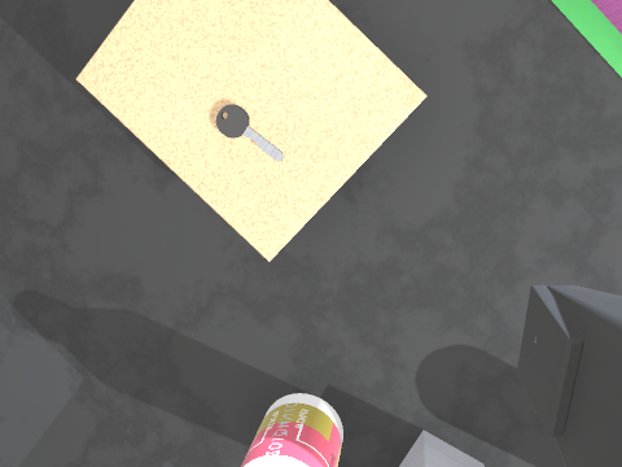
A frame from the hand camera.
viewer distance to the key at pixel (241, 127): 13 inches
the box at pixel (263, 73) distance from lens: 13 inches
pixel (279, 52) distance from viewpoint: 13 inches
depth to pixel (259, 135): 13 inches
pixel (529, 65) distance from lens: 14 inches
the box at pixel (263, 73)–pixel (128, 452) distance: 13 inches
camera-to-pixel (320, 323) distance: 17 inches
